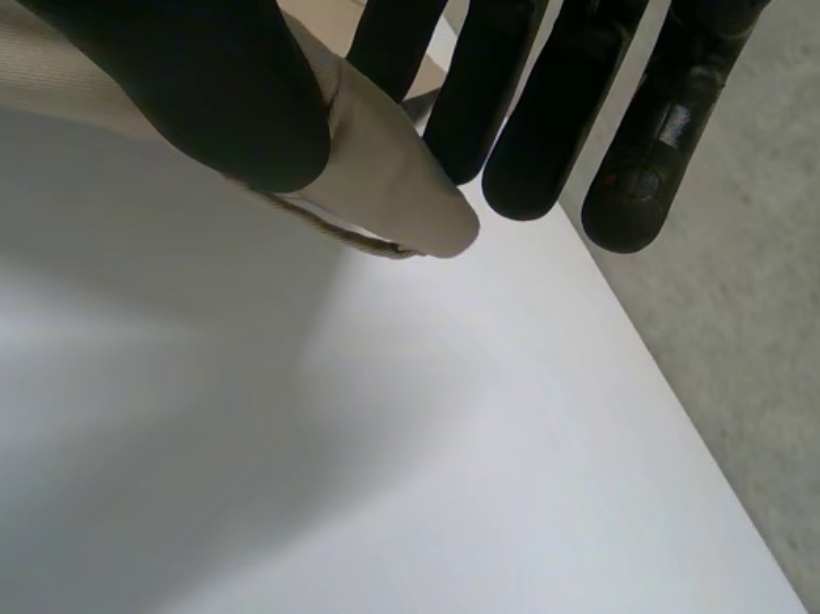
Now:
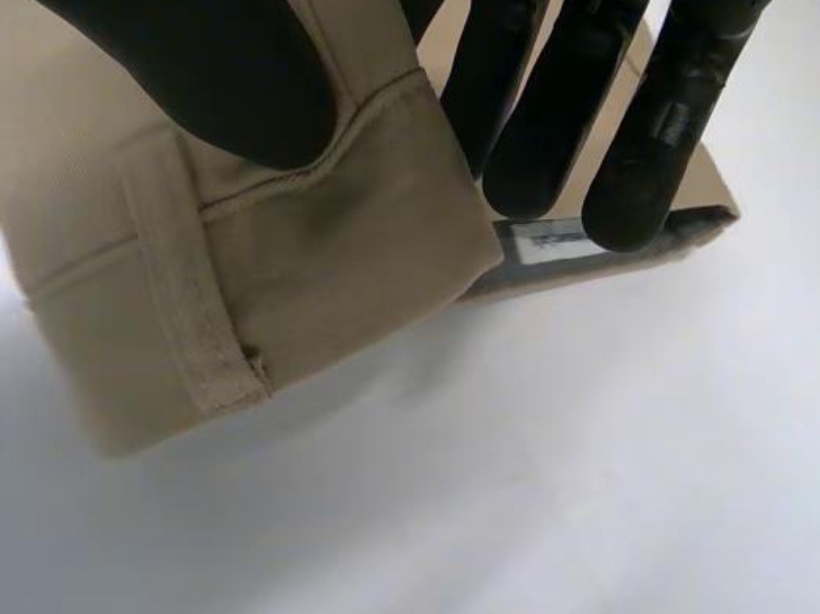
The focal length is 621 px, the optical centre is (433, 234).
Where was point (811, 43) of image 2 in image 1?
hidden
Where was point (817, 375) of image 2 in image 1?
[470, 564]
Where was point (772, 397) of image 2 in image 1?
[392, 596]
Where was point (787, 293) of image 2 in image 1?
[445, 457]
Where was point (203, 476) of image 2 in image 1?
out of view
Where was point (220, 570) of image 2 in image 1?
out of view
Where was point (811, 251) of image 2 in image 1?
[488, 410]
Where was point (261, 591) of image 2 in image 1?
out of view
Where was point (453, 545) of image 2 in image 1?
out of view
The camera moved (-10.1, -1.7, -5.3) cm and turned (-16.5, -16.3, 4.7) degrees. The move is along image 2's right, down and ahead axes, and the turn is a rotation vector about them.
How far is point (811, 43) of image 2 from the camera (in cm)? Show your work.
In image 1: hidden, so can't triangulate
Depth by eye ≈ 50.9 cm
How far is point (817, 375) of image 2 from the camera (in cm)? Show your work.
In image 1: (470, 564)
Lens distortion: small
Corrected for the turn = (470, 564) rotated by (16.5, 16.3, -4.7) degrees = (662, 361)
Parallax in x = 662 - 817 = -155 px
Pixels from centre = 662 - 433 = 229 px
Depth = (focal length * move right - pixels from centre * move ahead) / parallax = (621 * (-10.1) - 229 * (-5.3)) / (-155) = (-6272.1 - (-1213.7)) / (-155) = -5058.4 / (-155) = 32.6 cm
